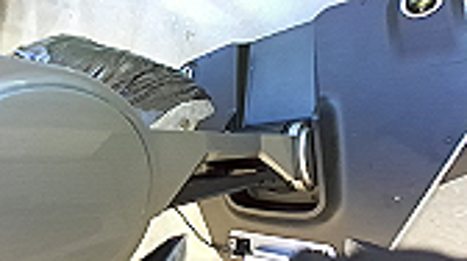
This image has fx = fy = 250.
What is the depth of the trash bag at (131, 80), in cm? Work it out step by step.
Real span ≈ 26.4 cm
Opposite edges: (49, 38), (203, 117)
Apparent span = √((203 − 49)² + (117 − 38)²) = 173 px
Distance = focal length × real span ÷ apparent span = 250 × 26.4 ÷ 173 = 38.2 cm
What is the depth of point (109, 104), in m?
0.154
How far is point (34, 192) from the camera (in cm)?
12.4
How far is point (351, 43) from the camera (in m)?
0.439
